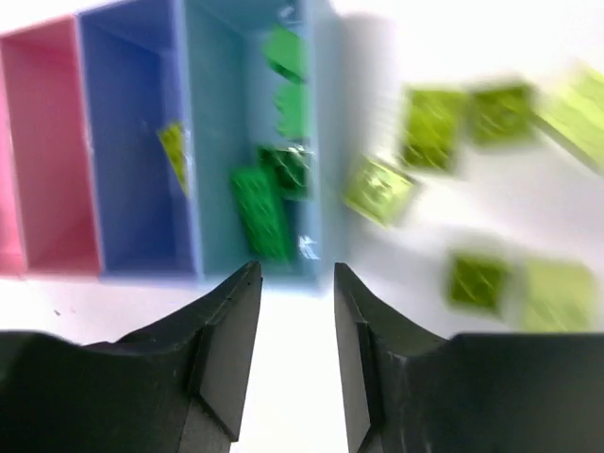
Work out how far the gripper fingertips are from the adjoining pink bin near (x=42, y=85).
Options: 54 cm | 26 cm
26 cm

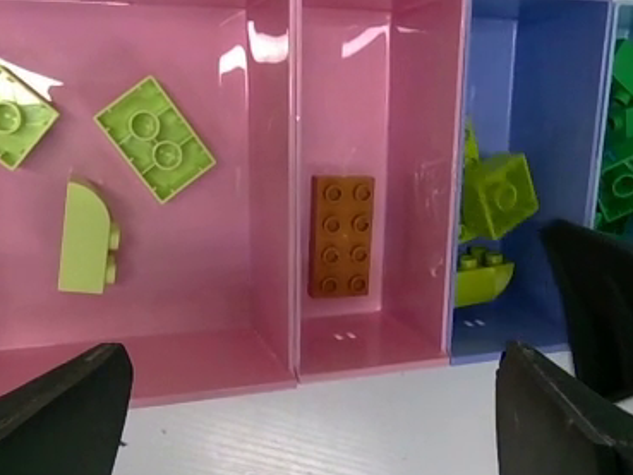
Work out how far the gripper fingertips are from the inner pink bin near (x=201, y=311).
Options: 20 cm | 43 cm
20 cm

